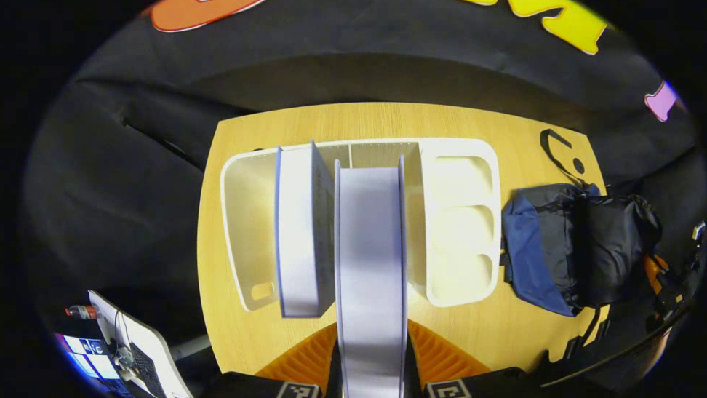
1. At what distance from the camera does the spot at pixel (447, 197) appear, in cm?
~25.5 cm
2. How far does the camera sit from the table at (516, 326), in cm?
~34.0 cm
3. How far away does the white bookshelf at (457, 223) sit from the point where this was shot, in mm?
~257 mm
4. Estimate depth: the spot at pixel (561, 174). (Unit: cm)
~42.8 cm
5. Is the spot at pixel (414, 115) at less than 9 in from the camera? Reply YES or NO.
NO
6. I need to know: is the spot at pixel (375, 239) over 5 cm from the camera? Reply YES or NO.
YES
